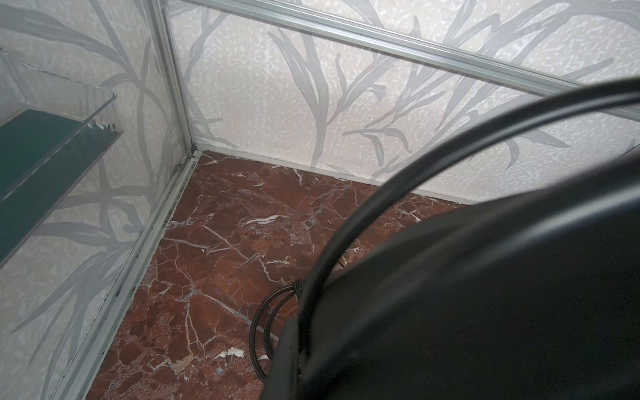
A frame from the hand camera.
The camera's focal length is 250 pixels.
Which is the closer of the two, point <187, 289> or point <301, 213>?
point <187, 289>
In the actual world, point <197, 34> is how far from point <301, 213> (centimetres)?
46.5
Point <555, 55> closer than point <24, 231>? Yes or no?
No
